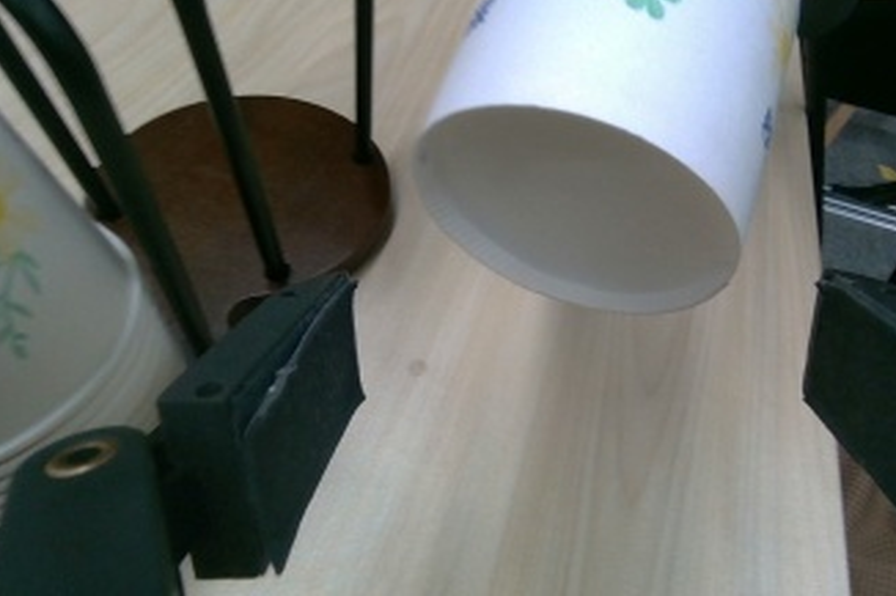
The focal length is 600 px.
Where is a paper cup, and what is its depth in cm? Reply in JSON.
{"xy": [603, 144], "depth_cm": 7.7}
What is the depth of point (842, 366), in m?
0.09
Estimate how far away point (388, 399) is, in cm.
19.4
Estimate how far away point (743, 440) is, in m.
0.21
